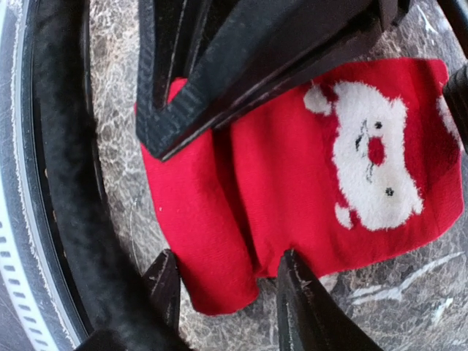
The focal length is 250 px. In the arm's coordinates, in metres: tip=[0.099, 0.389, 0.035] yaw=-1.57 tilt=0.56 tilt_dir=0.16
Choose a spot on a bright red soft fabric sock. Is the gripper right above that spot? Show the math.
Bright red soft fabric sock: pixel (338, 172)
Spot straight below the gripper: (230, 261)
Error right in the picture ≈ 0.041 m
Error up in the picture ≈ 0.031 m
Picture right, in the arm's axes = (cos(yaw), sin(yaw)) = (cos(-1.57), sin(-1.57)) = (0.001, -1.000)
Picture up, in the arm's axes = (-sin(yaw), cos(yaw)) = (1.000, 0.001)
Move = error right × picture right + error up × picture up = 0.041 × (0.001, -1.000) + 0.031 × (1.000, 0.001) = (0.031, -0.041) m
Goal = tip + move = (0.099, 0.389) + (0.031, -0.041) = (0.130, 0.348) m
Distance to move = √(0.031² + (-0.041)²) = 0.051 m
Lined up (within 0.02 m)? 0.051 ≥ 0.02, so no
